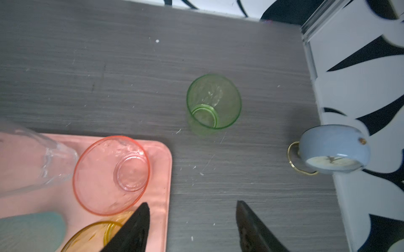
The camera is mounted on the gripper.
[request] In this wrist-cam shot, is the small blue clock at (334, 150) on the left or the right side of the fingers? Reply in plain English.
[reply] I'm going with right.
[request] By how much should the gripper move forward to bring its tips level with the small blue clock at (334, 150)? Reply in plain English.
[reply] Estimated 11.7 cm.
